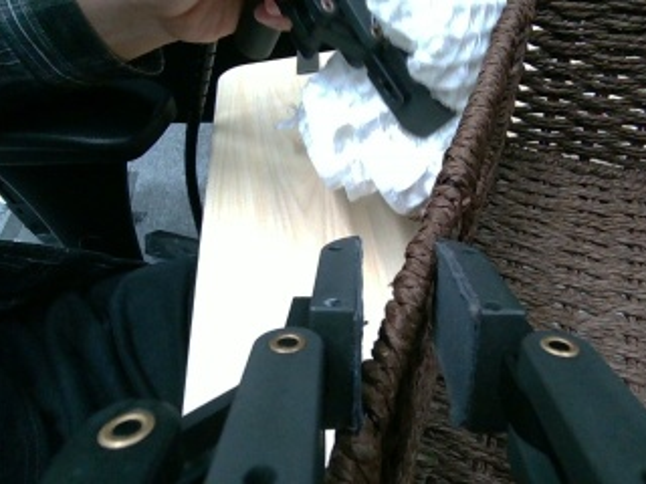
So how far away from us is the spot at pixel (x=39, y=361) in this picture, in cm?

28.7 cm.

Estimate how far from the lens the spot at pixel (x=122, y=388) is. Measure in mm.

289 mm.

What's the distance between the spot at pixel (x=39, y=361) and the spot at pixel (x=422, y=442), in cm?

24.5 cm.

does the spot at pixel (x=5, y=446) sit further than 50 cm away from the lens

No.

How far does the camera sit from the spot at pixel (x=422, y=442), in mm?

179 mm.

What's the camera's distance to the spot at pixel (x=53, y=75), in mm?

282 mm.

